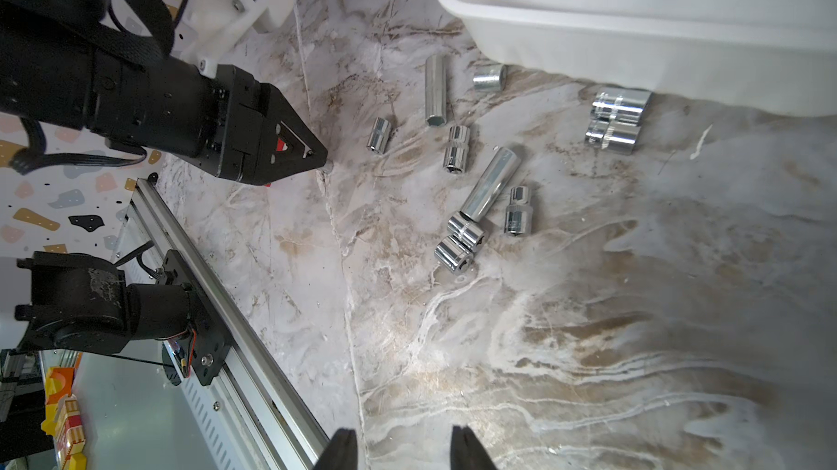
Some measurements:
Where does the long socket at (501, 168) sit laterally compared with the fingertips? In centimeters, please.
6.3 cm to the right

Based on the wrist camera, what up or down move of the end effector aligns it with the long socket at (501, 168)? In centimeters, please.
5.1 cm up

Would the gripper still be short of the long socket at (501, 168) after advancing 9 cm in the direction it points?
yes

